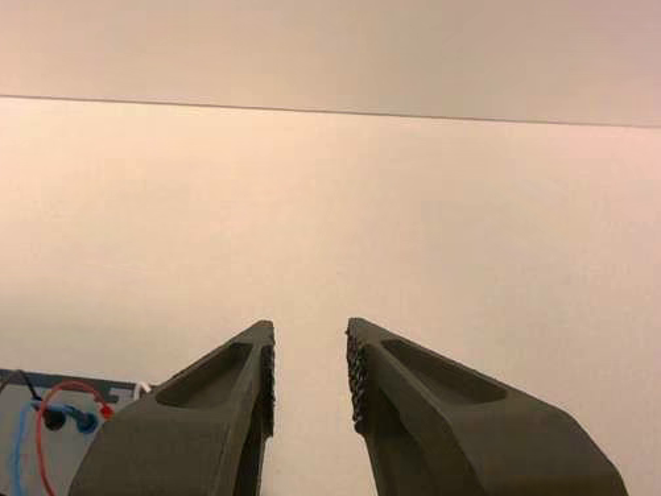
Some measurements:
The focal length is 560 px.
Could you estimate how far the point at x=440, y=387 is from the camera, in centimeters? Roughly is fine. Looks like 10 centimeters.
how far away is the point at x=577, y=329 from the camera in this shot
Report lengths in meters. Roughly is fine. Maybe 0.49 meters.
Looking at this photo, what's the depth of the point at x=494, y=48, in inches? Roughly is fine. 23 inches.
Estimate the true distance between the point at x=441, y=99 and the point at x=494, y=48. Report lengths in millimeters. Approximately 79 millimeters.
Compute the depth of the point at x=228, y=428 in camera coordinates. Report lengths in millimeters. The depth is 81 millimeters.
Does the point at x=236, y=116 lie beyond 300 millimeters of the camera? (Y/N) Y
